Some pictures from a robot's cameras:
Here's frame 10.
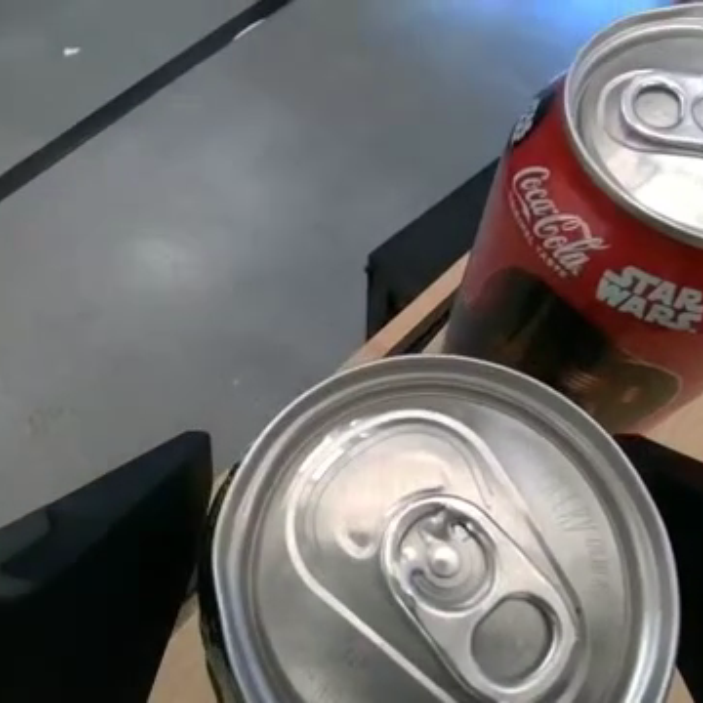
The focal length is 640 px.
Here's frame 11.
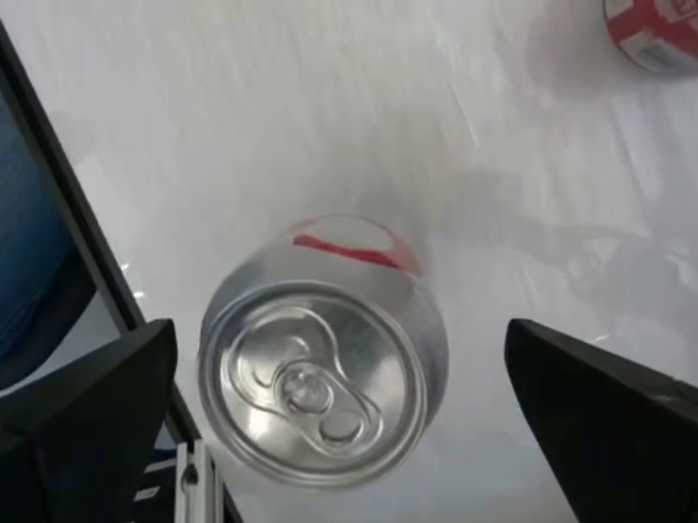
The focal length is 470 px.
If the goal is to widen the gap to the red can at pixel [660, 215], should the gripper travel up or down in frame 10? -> down
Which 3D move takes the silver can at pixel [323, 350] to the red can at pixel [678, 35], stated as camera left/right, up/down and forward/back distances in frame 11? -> 11.1 centimetres to the right, 9.1 centimetres up, 3.3 centimetres forward
